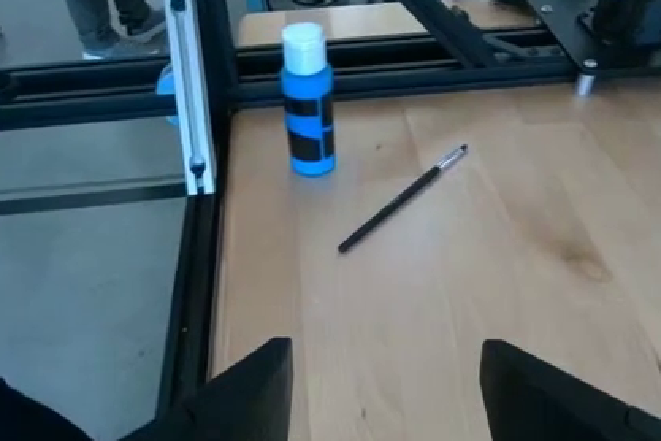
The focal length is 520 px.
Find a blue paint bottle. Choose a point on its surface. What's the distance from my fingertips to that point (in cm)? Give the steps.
Where the fingertips would meet: at (394, 361), depth ≈ 10.9 cm
Blue paint bottle: at (308, 100), depth ≈ 33.0 cm
Forward = object depth - fingertip depth = 33.0 - 10.9 = 22.1 cm
Right of the fingertips ≈ -3.4 cm
Down from the fingertips ≈ -12.9 cm
Straight-line distance = sqrt(forward^2 + right^2 + down^2) = sqrt(22.1^2 + (-3.4)^2 + (-12.9)^2) = 25.8 cm
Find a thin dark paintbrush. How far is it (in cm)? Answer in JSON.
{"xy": [405, 199], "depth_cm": 35.5}
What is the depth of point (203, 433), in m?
0.066
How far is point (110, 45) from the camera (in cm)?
222.0
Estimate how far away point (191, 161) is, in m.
0.368
